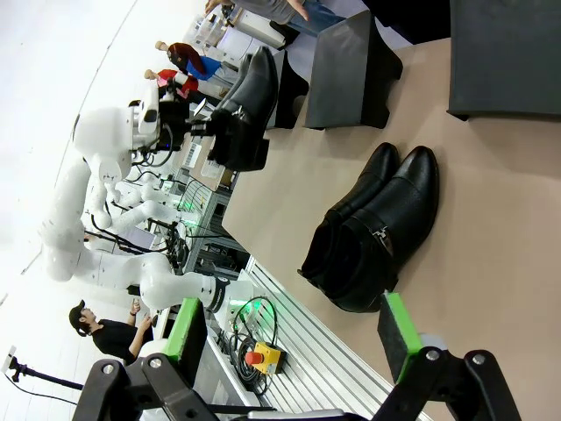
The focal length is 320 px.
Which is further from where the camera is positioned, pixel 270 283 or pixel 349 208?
pixel 270 283

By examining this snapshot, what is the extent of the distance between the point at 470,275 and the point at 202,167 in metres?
2.194

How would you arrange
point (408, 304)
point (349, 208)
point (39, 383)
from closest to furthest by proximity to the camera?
point (408, 304) < point (349, 208) < point (39, 383)

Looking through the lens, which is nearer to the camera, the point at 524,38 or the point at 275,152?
the point at 524,38

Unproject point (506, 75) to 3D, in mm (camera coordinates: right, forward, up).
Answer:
(277, 292, 173)

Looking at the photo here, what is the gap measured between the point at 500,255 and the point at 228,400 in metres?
0.948

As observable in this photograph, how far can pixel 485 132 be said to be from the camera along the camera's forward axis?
1.249 ft

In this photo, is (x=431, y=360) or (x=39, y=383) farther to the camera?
(x=39, y=383)

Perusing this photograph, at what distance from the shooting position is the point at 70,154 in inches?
116.99

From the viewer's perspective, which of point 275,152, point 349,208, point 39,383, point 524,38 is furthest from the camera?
point 39,383

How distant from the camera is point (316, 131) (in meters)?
0.812

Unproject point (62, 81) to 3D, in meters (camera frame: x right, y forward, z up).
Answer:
(-2.484, 2.765, 1.540)

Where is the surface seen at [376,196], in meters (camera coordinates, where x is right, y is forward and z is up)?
(0.142, 0.458, 0.031)

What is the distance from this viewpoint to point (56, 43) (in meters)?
2.623

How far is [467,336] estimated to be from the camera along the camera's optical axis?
1.064 feet

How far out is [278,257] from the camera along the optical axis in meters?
0.778

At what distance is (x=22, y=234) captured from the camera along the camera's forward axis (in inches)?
109.94

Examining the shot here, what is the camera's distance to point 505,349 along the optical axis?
0.902 feet

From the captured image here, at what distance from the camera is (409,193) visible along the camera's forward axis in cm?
42.7

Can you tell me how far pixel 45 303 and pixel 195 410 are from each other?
4085 mm

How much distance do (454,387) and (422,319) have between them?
0.349 m

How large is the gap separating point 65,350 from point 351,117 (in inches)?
159.63

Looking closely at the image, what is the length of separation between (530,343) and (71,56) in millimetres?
4167
